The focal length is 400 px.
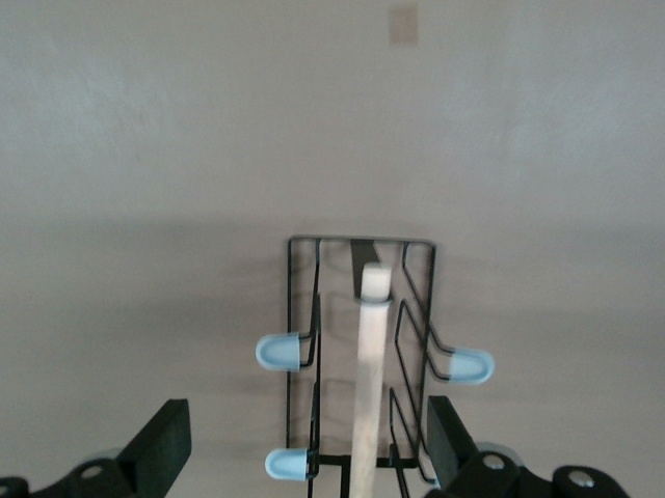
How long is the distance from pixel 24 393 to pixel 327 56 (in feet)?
1.449

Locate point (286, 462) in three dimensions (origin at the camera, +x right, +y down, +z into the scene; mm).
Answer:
(-29, 123, 236)

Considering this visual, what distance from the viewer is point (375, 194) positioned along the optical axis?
0.353 m

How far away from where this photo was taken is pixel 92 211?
364mm

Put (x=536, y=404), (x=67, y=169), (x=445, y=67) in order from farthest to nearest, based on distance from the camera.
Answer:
(x=536, y=404) > (x=67, y=169) > (x=445, y=67)

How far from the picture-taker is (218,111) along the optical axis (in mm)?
342

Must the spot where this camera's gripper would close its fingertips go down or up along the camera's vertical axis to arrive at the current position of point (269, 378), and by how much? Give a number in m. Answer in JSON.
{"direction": "down", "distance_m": 0.060}

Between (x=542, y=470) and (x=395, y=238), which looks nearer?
(x=395, y=238)

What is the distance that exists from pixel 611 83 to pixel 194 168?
0.356 meters

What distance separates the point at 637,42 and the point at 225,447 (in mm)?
519

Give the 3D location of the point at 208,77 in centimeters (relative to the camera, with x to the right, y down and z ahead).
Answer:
(-10.7, -14.9, 33.7)

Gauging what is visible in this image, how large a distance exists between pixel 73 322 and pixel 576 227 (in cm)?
47.7

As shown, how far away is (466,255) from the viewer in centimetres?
36.1

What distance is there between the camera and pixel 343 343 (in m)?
0.383

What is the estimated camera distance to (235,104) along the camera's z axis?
34.1cm

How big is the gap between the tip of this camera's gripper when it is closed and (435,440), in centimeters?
5.3

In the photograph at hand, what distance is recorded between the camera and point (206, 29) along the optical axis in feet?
1.080

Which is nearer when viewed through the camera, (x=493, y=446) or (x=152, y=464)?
(x=152, y=464)

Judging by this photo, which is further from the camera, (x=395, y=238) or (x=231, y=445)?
(x=231, y=445)

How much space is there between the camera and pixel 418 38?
0.325 meters

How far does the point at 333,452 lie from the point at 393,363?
0.380 feet

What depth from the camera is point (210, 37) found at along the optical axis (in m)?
0.330

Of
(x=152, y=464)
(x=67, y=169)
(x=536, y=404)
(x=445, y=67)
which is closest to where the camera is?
(x=152, y=464)

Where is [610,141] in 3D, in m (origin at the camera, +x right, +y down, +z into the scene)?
(0.231, -0.094, 0.336)

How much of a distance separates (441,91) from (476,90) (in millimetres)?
29

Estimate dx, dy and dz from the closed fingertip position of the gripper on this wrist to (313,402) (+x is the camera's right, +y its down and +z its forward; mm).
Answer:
(-11, 79, 217)

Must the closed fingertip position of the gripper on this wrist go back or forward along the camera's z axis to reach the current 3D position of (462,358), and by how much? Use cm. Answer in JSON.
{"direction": "forward", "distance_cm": 6.1}
